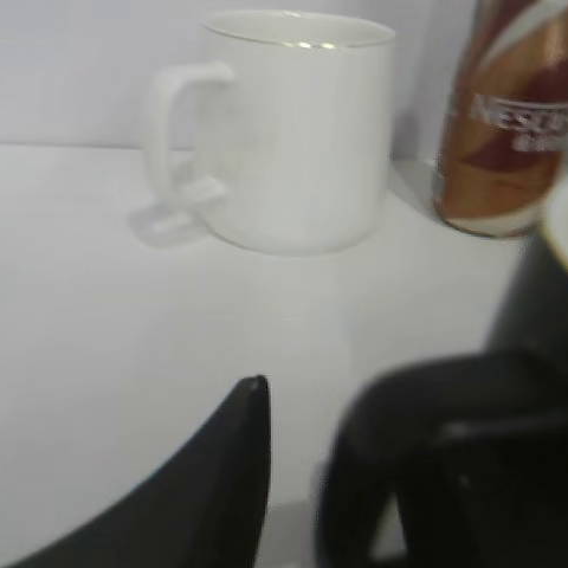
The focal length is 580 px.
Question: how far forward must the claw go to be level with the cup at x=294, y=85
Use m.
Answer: 0.125 m forward.

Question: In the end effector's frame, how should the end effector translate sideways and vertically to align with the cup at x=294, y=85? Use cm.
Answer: Move 1.3 cm left and 6.0 cm up.

